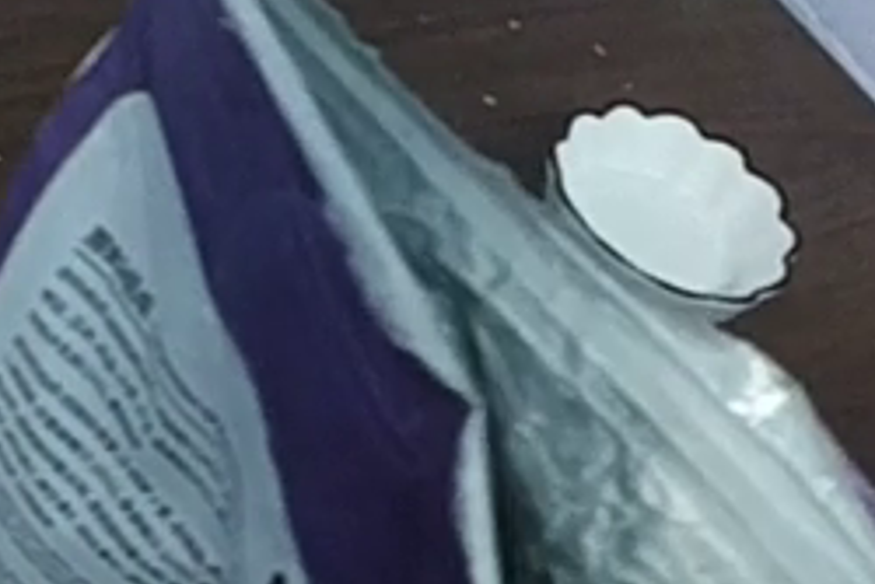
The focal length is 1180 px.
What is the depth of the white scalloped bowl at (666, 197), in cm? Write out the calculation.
Real size ≈ 13.5 cm
Opposite edges: (563, 140), (785, 273)
Size in the image = √((785 - 563)² + (273 - 140)²) = 259 px
Depth = focal length × real size / size in the image = 1180 × 13.5 / 259 = 61.5 cm
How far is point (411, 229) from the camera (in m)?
0.120
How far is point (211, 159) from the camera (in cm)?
15.1
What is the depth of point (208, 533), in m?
0.192
